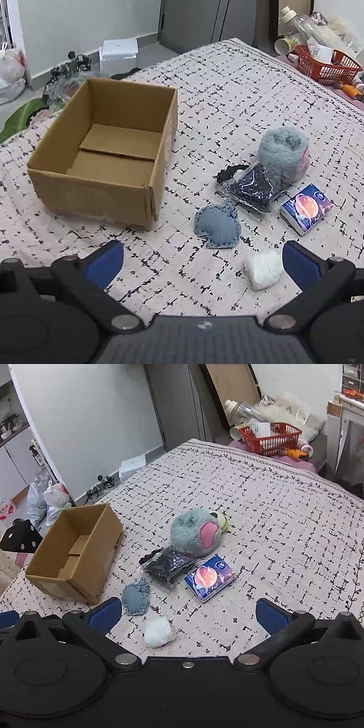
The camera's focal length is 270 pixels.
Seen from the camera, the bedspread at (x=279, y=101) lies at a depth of 21.3 inches.
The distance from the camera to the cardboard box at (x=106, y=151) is 16.0 inches.
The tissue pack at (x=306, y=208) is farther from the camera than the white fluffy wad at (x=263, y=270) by 2.3 inches.
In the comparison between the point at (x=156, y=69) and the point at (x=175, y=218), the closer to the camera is the point at (x=175, y=218).
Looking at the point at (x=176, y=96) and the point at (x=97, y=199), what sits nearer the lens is the point at (x=97, y=199).
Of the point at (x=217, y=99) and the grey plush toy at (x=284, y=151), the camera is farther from the point at (x=217, y=99).
